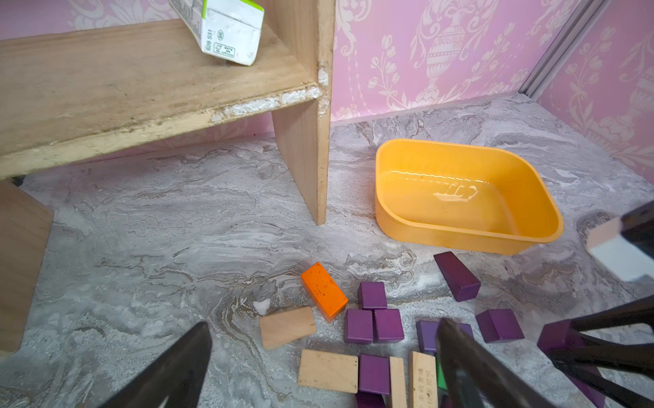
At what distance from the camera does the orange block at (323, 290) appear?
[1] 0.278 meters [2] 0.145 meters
1
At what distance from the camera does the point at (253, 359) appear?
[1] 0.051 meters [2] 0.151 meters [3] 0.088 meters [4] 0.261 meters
4
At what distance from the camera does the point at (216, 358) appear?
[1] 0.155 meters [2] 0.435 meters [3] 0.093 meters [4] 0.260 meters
4
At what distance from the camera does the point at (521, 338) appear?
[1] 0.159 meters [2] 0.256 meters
2
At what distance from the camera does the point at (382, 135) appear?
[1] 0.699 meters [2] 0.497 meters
2
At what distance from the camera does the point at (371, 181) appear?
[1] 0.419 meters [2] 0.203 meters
1
